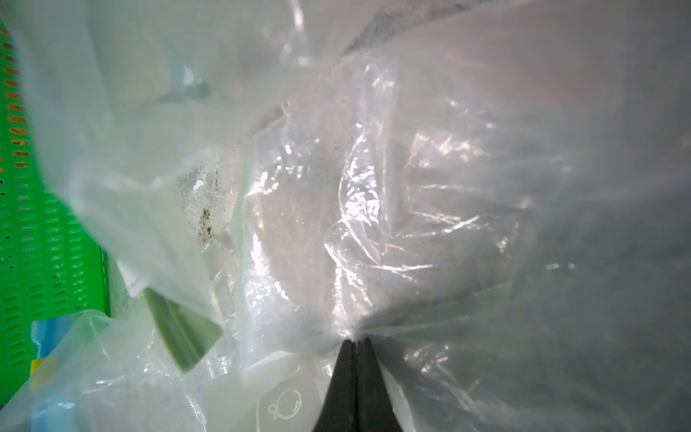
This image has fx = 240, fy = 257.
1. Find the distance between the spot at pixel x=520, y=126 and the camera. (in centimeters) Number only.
6.5
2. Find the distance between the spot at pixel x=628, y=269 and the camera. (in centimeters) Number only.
6.1
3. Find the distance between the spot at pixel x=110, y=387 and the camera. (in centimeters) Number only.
19.0
